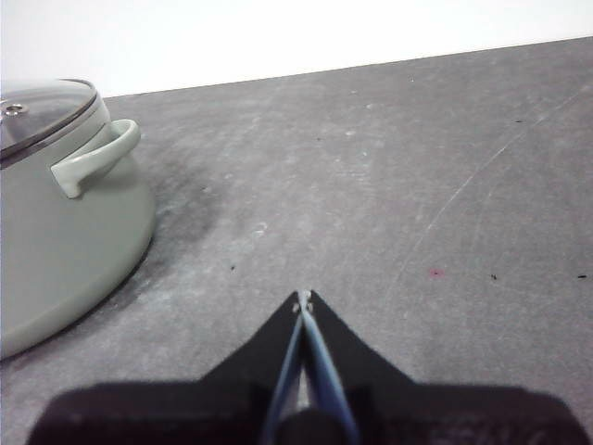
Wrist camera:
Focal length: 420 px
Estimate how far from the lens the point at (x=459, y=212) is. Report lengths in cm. 34.8
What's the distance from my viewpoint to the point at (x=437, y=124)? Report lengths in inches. 19.4
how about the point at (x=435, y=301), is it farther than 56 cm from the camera Nope.
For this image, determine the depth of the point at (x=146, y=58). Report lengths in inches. 32.1
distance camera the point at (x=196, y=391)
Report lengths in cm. 5.5
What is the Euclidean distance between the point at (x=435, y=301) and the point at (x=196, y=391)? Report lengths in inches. 9.7
